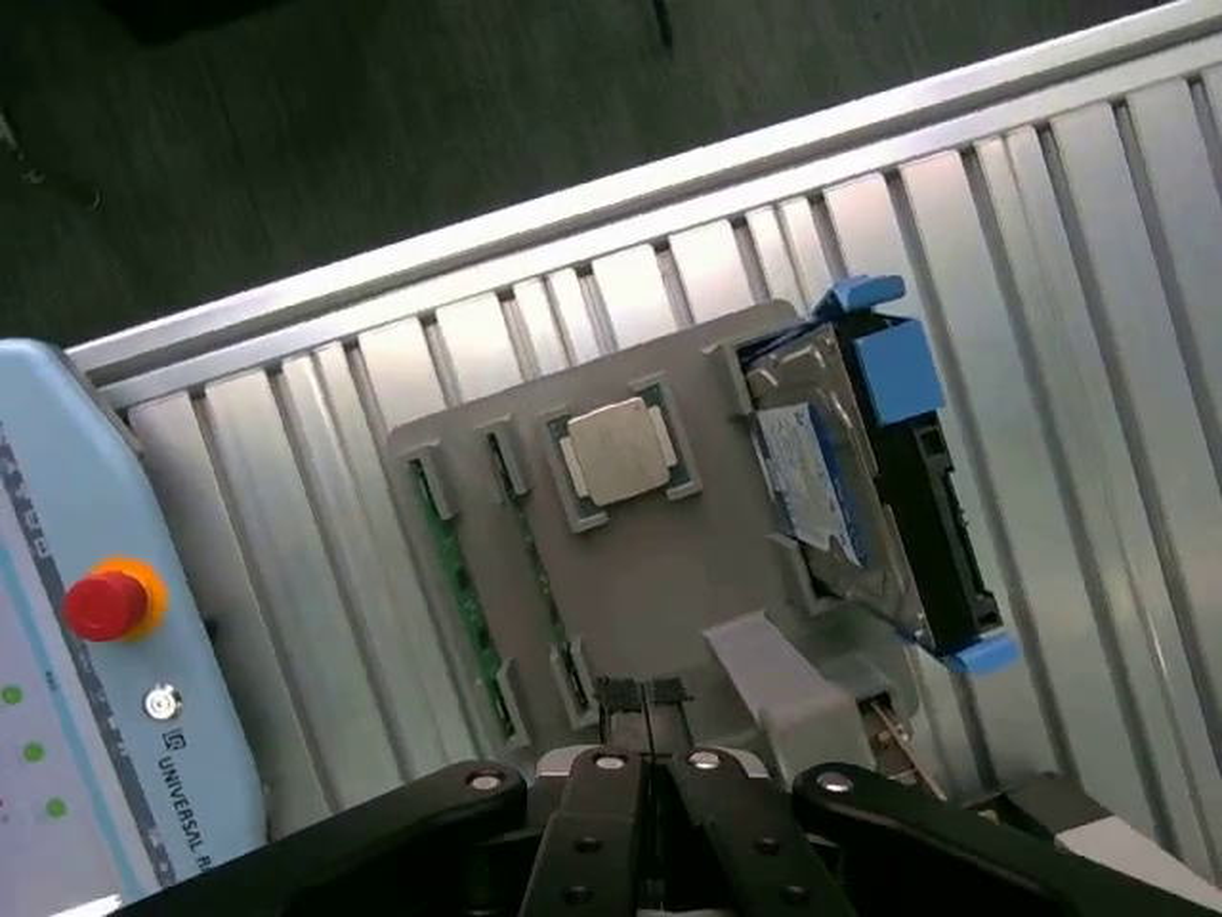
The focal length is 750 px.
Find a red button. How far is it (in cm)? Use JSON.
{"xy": [107, 602], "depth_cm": 31.1}
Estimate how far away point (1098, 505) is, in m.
0.38
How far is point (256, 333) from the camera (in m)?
0.37
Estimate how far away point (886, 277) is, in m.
0.20
